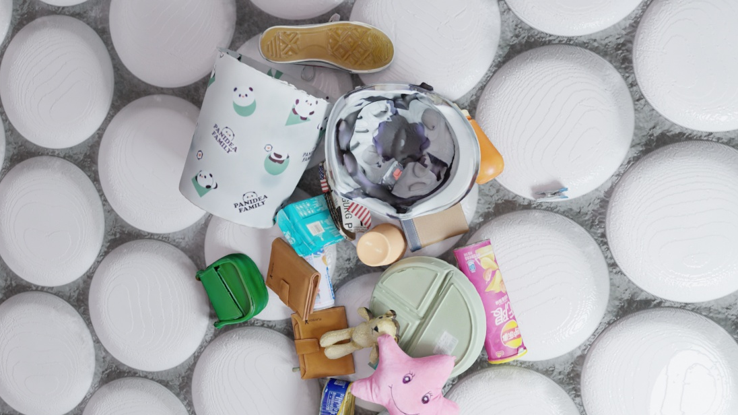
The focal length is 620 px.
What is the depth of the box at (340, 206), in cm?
110.9
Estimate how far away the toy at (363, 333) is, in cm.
111.6
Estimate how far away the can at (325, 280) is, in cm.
115.6
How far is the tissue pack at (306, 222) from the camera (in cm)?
111.3
